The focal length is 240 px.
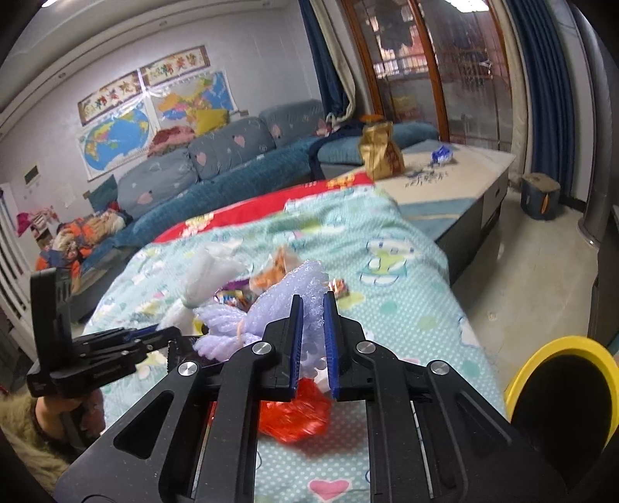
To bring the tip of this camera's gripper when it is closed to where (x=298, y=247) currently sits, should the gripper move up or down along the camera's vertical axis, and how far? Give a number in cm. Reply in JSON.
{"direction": "up", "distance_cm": 3.4}

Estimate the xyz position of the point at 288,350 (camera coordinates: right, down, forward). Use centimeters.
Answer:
(-0.7, 3.8, 8.1)

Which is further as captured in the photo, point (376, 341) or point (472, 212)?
point (472, 212)

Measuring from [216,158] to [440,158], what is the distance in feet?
7.159

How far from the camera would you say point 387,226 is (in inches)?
15.47

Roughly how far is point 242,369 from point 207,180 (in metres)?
2.564

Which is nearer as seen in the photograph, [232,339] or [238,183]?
[232,339]

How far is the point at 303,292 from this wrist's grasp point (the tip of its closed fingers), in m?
0.012

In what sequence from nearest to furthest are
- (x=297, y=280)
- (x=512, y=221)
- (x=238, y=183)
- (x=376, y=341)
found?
1. (x=297, y=280)
2. (x=376, y=341)
3. (x=512, y=221)
4. (x=238, y=183)

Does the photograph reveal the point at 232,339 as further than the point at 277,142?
No

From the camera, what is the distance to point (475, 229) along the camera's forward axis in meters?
0.822

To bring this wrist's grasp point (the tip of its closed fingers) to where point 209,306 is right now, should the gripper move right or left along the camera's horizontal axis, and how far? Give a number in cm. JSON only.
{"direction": "left", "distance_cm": 8.9}

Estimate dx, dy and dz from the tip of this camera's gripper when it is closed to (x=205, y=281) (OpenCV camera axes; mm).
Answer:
(-95, -5, 71)

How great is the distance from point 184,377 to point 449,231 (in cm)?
71.3

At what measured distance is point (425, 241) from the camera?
14.10 inches

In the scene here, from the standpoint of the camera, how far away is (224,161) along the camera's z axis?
2.368 metres

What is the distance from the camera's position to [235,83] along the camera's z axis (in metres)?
2.426

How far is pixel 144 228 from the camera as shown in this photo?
164.0cm

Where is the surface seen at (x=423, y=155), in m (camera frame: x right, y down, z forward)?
(0.656, -0.521, 1.185)

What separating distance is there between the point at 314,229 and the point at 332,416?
34.0 centimetres

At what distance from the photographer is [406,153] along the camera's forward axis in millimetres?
1295

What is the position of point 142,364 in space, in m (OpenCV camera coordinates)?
(-0.252, 0.179, 0.262)

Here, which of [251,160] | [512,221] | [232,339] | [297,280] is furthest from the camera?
[251,160]

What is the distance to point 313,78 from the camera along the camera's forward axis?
2711 mm

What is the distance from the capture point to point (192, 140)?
229.4 cm

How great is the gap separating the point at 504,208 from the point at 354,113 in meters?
1.891

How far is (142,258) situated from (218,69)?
2.862 meters
